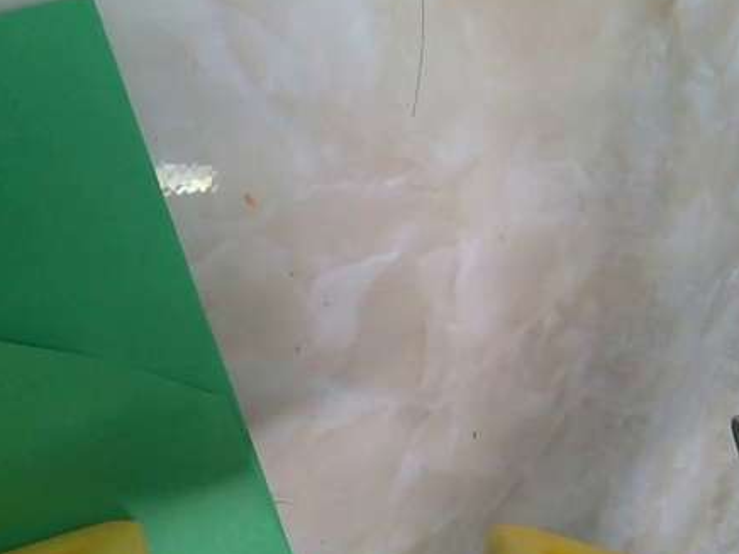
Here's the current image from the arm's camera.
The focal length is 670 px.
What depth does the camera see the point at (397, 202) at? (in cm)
11.7 cm
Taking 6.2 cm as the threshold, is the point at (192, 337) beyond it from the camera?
yes
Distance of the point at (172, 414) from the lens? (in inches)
3.5 in
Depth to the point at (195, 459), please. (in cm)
9.2 cm
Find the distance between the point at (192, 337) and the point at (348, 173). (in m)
0.037 m
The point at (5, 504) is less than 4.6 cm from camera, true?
no
